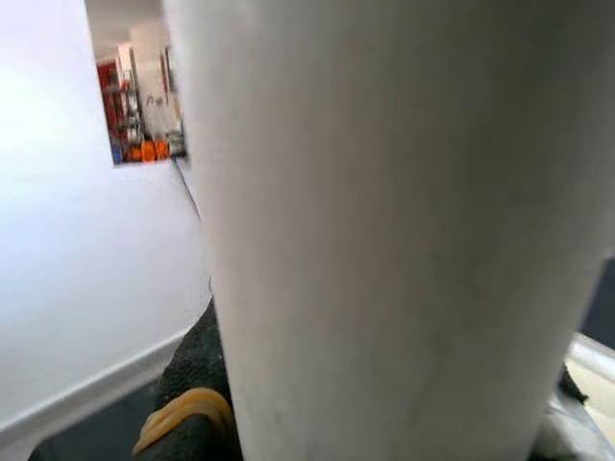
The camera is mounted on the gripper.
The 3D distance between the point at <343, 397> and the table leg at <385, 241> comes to 2.5 cm.
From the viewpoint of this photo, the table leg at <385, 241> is 4.7 cm away.
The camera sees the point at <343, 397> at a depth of 5.6 cm.
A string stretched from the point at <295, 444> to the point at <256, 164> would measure 4.5 cm.
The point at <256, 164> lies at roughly 4.8 cm from the camera.
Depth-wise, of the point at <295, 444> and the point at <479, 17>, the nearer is the point at <479, 17>.
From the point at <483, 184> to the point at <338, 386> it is 3.4 cm.
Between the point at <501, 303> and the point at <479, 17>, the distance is 3.4 cm.
